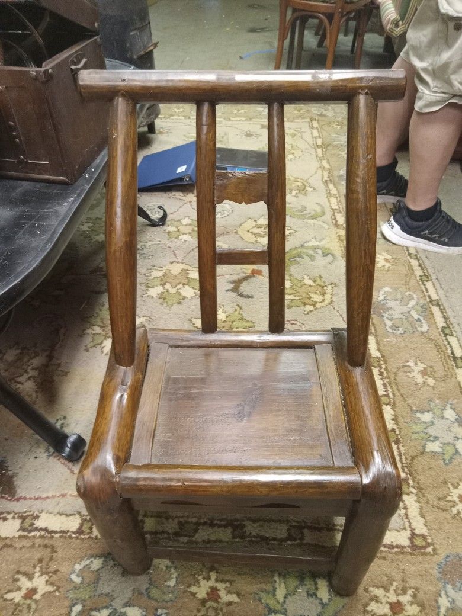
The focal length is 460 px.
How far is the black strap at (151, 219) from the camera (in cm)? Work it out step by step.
Opposite edges: (137, 215), (167, 215)
Real size ≈ 10.7 cm
Size in the image = 167 − 137 = 30 px
Depth = focal length × real size / size in the image = 460 × 10.7 / 30 = 164.1 cm
